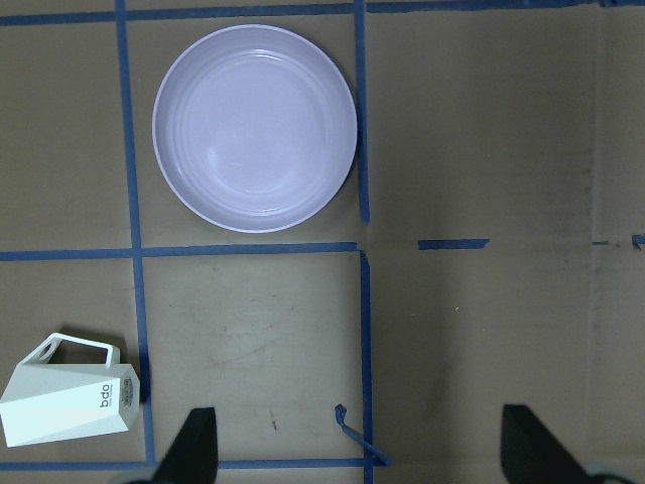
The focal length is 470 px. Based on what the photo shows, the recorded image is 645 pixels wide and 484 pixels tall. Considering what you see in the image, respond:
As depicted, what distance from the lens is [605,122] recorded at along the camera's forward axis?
47.1 centimetres

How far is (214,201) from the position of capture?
47.2 centimetres

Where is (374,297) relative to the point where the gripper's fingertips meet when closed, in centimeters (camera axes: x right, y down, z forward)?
(3.9, 0.2, 33.5)

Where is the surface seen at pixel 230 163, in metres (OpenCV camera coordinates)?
(-0.098, -0.078, 0.472)

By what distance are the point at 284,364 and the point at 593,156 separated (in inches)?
15.26

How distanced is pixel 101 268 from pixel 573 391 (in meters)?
0.527

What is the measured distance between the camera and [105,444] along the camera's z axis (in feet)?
1.702

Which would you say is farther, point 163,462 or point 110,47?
point 110,47

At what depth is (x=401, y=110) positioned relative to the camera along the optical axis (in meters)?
0.467

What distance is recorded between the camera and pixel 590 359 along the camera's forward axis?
1.653 feet

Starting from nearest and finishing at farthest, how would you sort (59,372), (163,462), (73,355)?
(163,462) → (59,372) → (73,355)

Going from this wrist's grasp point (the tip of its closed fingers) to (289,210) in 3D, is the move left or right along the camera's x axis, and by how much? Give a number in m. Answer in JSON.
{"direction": "left", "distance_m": 0.050}

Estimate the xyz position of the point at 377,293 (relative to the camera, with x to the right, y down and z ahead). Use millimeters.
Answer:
(54, 56, 495)

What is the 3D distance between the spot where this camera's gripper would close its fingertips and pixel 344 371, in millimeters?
356

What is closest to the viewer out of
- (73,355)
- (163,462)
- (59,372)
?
(163,462)

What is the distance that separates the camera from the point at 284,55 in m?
0.457

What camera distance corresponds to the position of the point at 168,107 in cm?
45.7

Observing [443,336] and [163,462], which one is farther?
[443,336]

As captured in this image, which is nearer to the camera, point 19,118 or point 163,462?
point 163,462

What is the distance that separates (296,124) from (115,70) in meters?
0.190

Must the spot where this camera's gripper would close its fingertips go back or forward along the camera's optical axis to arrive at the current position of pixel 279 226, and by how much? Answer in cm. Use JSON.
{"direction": "forward", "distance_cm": 31.1}

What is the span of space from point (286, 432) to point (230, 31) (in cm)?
42.2

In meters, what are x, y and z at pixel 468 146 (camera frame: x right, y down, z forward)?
(0.143, -0.096, 0.473)

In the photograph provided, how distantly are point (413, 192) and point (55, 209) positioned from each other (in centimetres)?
37.2

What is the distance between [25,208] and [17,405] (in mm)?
197

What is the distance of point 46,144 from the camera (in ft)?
1.560

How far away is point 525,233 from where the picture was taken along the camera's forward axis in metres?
0.486
